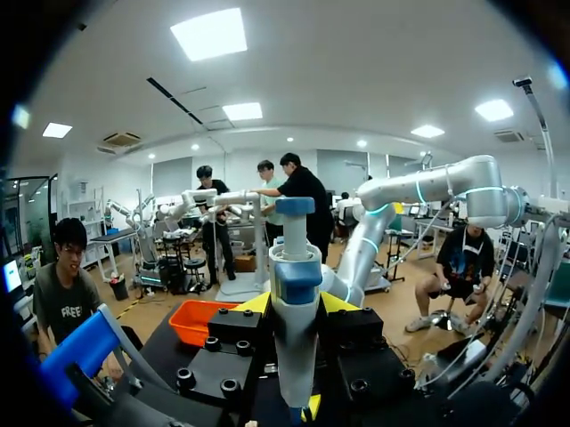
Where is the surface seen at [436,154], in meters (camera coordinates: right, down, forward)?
(4.234, -2.031, 4.155)

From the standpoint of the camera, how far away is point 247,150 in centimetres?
495.1

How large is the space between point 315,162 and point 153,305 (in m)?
5.165

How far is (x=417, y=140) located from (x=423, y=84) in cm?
268.6

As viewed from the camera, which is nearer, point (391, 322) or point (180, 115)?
point (391, 322)

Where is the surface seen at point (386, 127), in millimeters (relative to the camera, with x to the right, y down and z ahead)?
(1971, -2019, 3296)

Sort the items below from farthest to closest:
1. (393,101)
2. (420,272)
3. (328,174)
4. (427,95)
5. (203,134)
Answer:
(328,174)
(203,134)
(420,272)
(393,101)
(427,95)

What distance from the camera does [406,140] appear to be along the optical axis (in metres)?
3.711

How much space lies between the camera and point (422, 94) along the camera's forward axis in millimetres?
1715

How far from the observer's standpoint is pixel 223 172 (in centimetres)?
501.6

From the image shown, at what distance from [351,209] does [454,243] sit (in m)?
3.114

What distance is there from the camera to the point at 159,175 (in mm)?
4894

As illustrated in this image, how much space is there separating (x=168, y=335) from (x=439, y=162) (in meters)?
7.259

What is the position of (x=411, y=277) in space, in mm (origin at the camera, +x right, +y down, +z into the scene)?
(1808, 836, 2412)

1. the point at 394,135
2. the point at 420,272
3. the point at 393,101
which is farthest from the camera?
the point at 394,135

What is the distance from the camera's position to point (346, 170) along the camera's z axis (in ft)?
17.748

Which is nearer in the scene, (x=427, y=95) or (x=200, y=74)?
(x=200, y=74)

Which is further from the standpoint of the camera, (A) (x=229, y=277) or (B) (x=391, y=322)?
(A) (x=229, y=277)

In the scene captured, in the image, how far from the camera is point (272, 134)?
3.788 metres

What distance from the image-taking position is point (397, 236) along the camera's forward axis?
2.154 meters

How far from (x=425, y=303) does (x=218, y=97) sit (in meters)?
3.400

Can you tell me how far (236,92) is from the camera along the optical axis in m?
2.010

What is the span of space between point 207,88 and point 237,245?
9.062 ft
